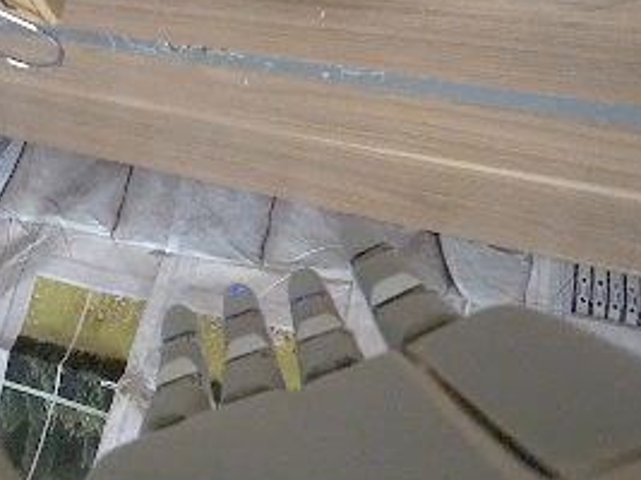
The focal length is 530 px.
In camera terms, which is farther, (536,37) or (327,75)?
(327,75)

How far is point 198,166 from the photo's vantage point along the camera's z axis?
1.910 feet

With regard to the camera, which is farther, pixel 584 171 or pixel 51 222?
pixel 51 222

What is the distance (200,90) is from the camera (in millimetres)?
416

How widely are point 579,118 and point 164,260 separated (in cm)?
41.6

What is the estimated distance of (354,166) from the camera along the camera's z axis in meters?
0.493

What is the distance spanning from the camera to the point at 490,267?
0.600m

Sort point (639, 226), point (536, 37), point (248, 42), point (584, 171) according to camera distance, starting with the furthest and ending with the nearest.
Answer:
point (639, 226) > point (584, 171) > point (248, 42) > point (536, 37)

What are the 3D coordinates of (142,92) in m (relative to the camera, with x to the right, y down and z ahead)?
(-0.152, -0.117, 0.438)

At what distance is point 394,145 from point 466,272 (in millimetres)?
205

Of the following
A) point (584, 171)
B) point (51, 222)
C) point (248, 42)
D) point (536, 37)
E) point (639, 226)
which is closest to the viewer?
point (536, 37)

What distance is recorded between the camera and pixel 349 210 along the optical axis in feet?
1.960

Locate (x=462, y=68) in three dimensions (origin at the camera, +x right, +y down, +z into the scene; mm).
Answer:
(73, -87, 332)

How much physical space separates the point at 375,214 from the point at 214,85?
247 millimetres

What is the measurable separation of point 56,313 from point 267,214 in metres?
0.275

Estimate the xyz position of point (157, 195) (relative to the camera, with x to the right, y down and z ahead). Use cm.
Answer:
(-20.0, -5.1, 62.7)

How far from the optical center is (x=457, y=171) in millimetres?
461

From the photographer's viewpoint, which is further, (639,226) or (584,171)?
(639,226)

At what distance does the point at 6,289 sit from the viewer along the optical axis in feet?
1.958

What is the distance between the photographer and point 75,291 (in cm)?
59.4

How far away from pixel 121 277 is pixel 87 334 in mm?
74

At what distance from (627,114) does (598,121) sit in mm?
14

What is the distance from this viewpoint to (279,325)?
56.8 cm
